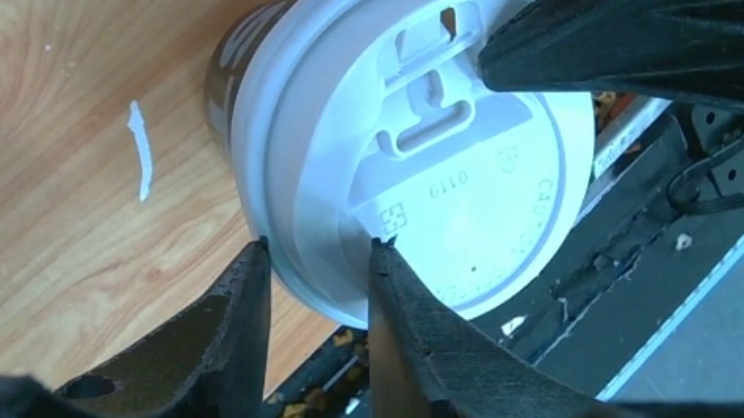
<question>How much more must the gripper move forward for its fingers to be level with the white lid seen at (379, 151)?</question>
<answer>14 mm in the pointing direction.</answer>
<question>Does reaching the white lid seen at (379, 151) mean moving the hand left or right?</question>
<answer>Easy: right.</answer>
